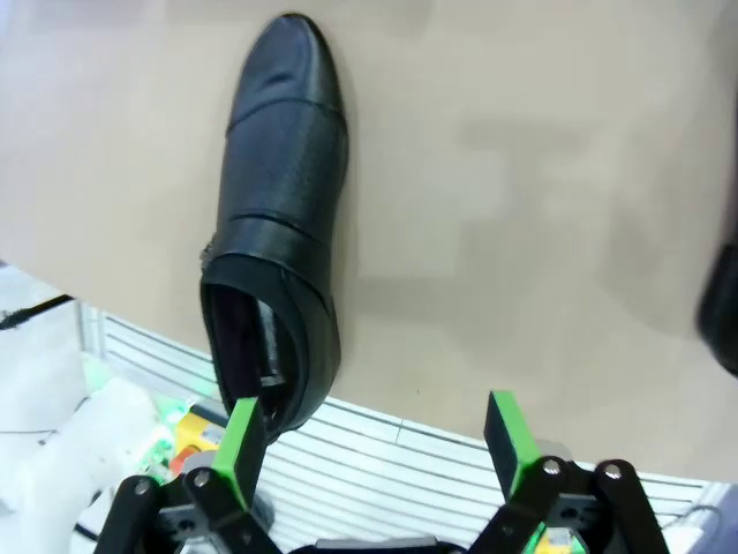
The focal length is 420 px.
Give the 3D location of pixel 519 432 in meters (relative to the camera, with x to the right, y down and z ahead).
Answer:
(0.042, 0.042, 0.109)

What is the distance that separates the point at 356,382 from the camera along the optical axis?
322 millimetres

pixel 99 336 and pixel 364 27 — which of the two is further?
pixel 99 336

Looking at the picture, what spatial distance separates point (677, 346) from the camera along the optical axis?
25.5cm

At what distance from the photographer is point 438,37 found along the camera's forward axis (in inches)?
9.24

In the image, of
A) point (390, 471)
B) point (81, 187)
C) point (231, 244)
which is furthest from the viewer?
point (390, 471)

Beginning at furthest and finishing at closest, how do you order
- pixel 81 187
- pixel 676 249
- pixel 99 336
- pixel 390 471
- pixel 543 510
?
pixel 99 336, pixel 390 471, pixel 81 187, pixel 676 249, pixel 543 510

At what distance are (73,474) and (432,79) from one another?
1.943 ft

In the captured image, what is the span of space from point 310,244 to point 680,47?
282 mm

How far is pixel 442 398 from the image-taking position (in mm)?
310

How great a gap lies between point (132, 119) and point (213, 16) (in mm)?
113

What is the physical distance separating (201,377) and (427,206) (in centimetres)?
42.8

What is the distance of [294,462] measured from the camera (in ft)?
1.799

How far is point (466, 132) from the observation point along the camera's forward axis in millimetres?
250

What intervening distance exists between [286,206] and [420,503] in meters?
0.472

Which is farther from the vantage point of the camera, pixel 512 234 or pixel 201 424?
pixel 201 424

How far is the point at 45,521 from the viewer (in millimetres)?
327

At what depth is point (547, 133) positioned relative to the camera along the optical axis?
0.238 m

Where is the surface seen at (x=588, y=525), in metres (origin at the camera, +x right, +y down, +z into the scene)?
(0.056, 0.062, 0.085)

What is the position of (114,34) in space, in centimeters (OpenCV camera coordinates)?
(-23.2, -22.5, 27.9)

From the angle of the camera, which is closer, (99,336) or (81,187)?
(81,187)

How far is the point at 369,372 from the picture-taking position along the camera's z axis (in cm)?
31.7

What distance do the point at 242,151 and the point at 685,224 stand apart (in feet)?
0.978
